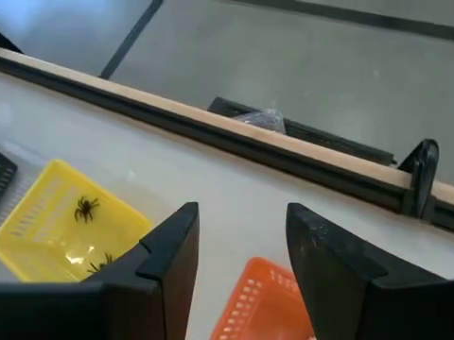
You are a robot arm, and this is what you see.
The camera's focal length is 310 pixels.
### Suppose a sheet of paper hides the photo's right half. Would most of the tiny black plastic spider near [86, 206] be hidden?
no

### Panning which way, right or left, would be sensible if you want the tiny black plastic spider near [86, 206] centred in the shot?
left

